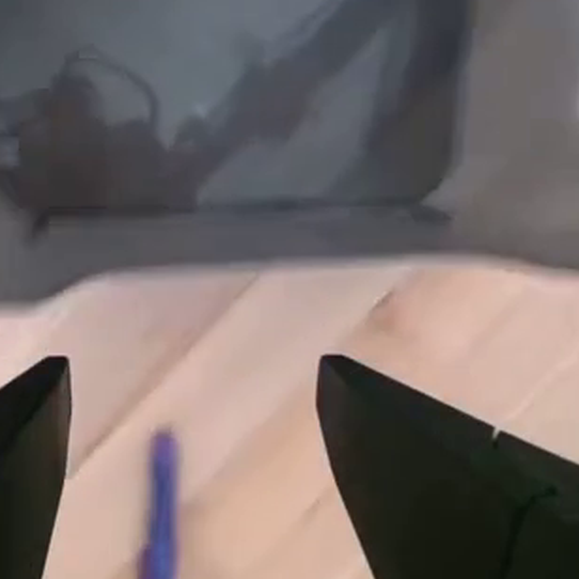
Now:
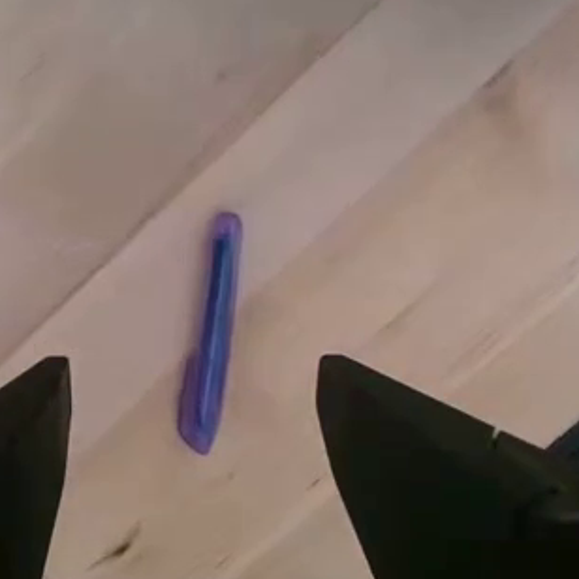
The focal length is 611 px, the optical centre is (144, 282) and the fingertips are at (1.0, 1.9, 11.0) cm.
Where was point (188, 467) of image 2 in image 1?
out of view
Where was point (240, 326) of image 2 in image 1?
[184, 523]
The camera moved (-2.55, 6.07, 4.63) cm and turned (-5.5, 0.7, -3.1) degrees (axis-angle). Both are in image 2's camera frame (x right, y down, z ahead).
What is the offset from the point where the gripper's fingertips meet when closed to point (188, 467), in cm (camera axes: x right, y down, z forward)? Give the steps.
Same point in image 1: out of view, so can't triangulate
Depth ≈ 24.2 cm
Right of the camera = (x - centre x) × depth / focal length = (188 - 144) × 24.2 / 611 = 1.7 cm
Down from the camera = (y - centre y) × depth / focal length = (467 - 282) × 24.2 / 611 = 7.3 cm
Offset = (right, down, depth) - fingertips = (1.7, 7.3, 24.2) - (1.0, 1.9, 11.0) = (0.7, 5.4, 13.2) cm
Would closing now pinch that exact spot? no
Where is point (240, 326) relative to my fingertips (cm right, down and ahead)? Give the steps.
Same point in image 1: (184, 523)
Lens distortion: small
With the camera's turn undone = (184, 523) rotated by (5.5, -0.7, 3.1) degrees = (164, 459)
Parallax in y = 459 - 326 = 133 px
Pixels from centre = 459 - 282 = 177 px
Depth = (focal length × move down - pixels from centre × move ahead) / parallax = (611 × 6.07 - 177 × 4.63) / 133 = (3708.77 - 819.51) / 133 = 2889.26 / 133 = 21.7 cm
Right of the camera = (x - centre x) × depth / focal length = (240 - 144) × 21.7 / 611 = 3.4 cm
Down from the camera = (y - centre y) × depth / focal length = (326 - 282) × 21.7 / 611 = 1.6 cm
Offset = (right, down, depth) - fingertips = (3.4, 1.6, 21.7) - (1.0, 1.9, 11.0) = (2.4, -0.3, 10.7) cm
Would closing now pinch that exact spot? no
